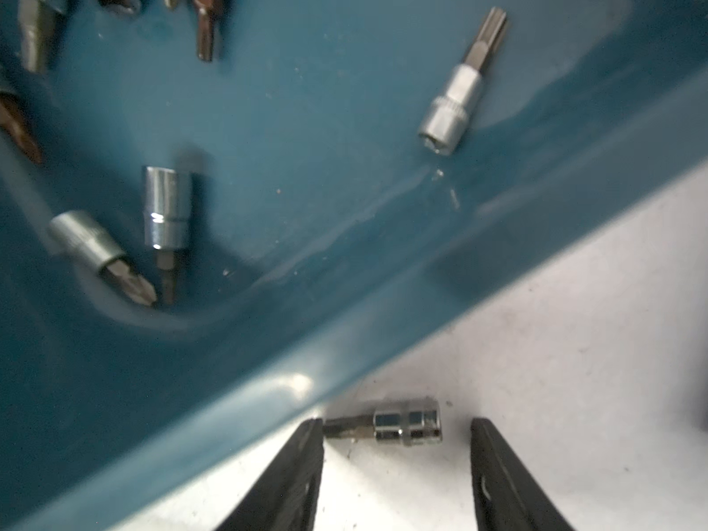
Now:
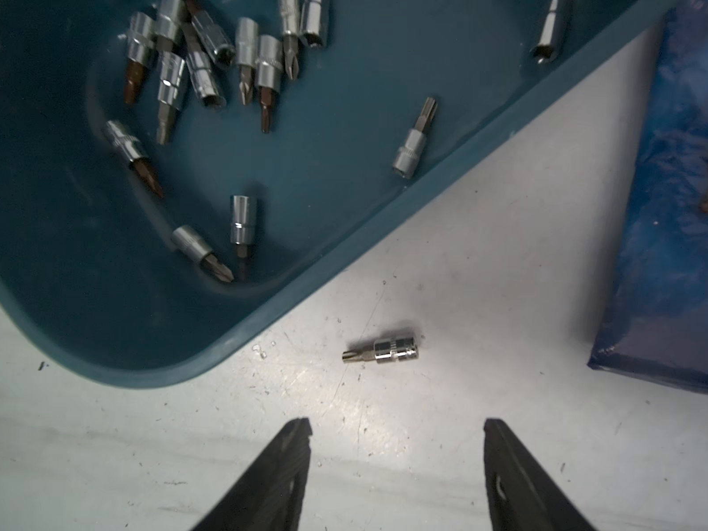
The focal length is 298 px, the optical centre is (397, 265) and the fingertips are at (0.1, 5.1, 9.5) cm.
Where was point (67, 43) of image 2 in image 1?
out of view
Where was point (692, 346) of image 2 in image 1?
out of view
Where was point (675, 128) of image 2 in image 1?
out of view
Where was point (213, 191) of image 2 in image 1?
[123, 154]
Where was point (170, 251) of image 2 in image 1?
[51, 253]
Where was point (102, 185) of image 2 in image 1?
out of view
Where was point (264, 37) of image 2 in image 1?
out of view
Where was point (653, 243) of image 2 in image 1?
out of view
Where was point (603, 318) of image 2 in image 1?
out of view
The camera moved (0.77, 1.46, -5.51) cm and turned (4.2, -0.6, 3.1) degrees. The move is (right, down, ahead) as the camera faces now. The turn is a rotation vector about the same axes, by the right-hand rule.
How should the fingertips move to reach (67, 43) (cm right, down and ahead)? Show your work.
Same point in image 1: out of view, so can't triangulate
Depth by eye ~ 13.2 cm
Right of the camera ~ -14.7 cm
Down from the camera ~ -9.3 cm
Offset = (right, down, depth) - fingertips = (-14.7, -9.3, 13.2) - (0.1, 5.1, 9.5) = (-14.8, -14.4, 3.7) cm
Between the fingers? no
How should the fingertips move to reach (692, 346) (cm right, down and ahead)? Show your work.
Same point in image 1: out of view, so can't triangulate
Depth by eye ~ 12.4 cm
Right of the camera ~ 12.3 cm
Down from the camera ~ 3.1 cm
Offset = (right, down, depth) - fingertips = (12.3, 3.1, 12.4) - (0.1, 5.1, 9.5) = (12.2, -2.0, 2.9) cm
Between the fingers? no
